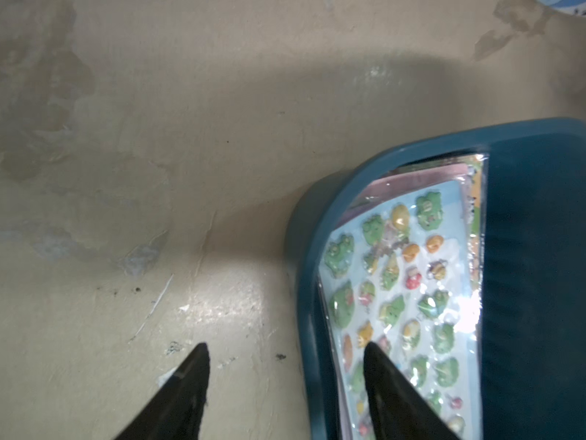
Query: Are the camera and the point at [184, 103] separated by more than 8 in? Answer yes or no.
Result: no
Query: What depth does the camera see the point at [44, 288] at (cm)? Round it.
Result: The camera is separated from the point at [44, 288] by 12 cm.
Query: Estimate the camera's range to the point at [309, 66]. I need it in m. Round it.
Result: Seen from the camera, the point at [309, 66] lies at a depth of 0.13 m.
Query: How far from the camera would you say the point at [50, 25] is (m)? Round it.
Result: The point at [50, 25] appears at a camera distance of 0.10 m.
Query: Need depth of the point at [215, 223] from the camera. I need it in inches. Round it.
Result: The estimated depth of the point at [215, 223] from the camera is 5 in.
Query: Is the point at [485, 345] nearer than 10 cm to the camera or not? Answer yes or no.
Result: no
